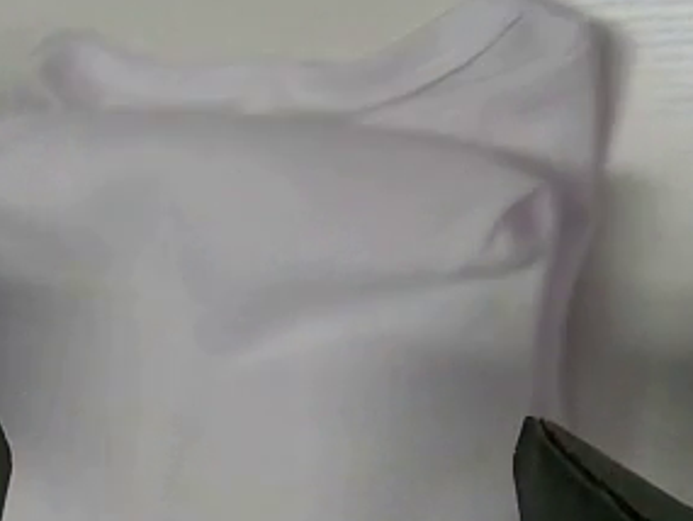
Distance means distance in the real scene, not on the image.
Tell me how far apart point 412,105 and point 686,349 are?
9.9 cm

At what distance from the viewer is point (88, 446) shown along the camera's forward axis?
333mm

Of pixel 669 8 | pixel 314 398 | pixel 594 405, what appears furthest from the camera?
pixel 314 398

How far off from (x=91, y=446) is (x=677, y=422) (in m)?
0.198

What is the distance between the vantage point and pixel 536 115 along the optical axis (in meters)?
0.251

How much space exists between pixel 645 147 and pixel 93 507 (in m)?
0.222

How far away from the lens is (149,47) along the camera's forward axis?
1.071 feet

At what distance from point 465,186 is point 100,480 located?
0.562 ft

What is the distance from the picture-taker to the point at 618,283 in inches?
9.71

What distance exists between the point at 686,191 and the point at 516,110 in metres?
0.048

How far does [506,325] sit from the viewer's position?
25.0 cm

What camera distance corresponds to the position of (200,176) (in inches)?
11.69

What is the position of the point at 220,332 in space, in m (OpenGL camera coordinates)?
(-0.040, -0.023, -0.300)

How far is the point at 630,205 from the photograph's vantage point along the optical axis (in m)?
0.241

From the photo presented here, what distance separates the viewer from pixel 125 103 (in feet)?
1.109

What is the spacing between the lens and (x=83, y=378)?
1.085 ft

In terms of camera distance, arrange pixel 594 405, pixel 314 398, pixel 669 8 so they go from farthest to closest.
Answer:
1. pixel 314 398
2. pixel 594 405
3. pixel 669 8

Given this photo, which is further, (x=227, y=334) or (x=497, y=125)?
(x=227, y=334)

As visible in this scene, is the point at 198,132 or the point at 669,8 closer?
the point at 669,8

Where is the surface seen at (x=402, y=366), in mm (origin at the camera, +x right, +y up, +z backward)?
(16, -30, -268)

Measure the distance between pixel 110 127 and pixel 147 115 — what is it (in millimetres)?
14

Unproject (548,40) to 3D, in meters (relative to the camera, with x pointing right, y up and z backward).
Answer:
(0.050, 0.055, -0.247)

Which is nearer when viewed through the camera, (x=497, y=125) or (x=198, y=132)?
(x=497, y=125)
